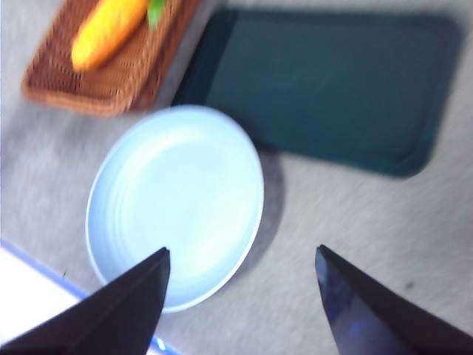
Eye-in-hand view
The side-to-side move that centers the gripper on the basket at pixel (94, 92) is 8 in left.
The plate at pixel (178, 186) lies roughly 9 in from the fingertips.
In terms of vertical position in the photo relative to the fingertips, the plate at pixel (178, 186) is further up.
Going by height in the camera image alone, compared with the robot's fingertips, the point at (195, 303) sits lower.
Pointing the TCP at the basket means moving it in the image up.
